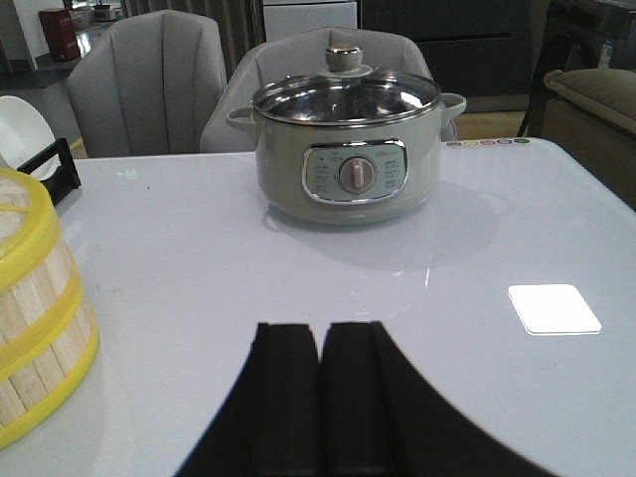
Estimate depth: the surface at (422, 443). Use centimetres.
7.2 cm

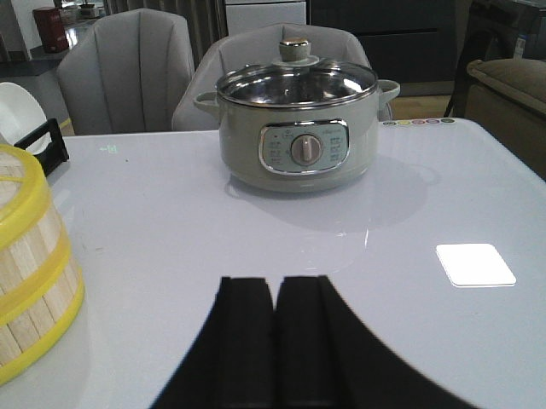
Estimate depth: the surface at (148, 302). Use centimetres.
44.4 cm

